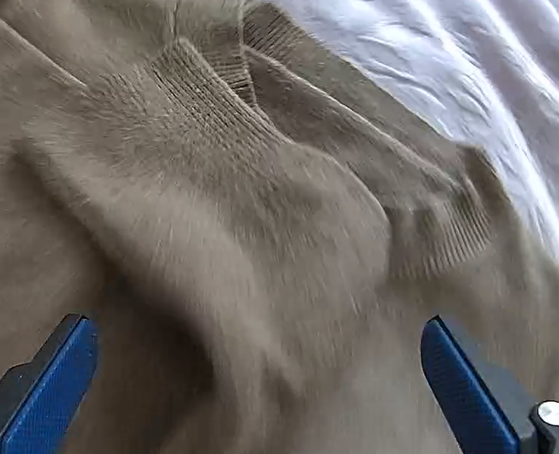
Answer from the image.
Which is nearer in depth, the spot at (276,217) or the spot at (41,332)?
the spot at (41,332)
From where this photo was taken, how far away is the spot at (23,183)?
13.9 cm
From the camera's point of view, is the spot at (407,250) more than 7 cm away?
yes
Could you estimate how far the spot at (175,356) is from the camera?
14.1 cm
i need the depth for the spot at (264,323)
14.6 cm
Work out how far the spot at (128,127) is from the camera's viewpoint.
15.5 cm
